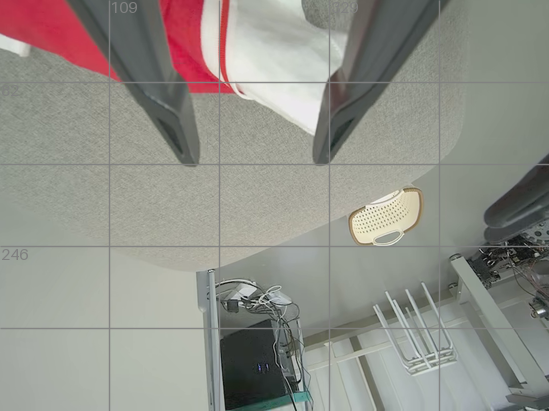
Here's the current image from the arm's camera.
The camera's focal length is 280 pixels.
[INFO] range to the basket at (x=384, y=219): 0.97 m
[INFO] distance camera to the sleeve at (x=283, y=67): 0.14 m
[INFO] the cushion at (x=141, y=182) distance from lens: 0.27 m
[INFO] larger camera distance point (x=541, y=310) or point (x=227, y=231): point (x=541, y=310)
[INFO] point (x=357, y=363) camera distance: 2.47 m
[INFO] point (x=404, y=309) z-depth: 2.47 m
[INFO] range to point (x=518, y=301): 2.20 m
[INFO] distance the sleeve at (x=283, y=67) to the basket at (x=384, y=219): 0.91 m
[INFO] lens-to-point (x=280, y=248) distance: 1.35 m
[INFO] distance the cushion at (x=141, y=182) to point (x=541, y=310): 2.75 m
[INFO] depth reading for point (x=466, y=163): 1.28 m
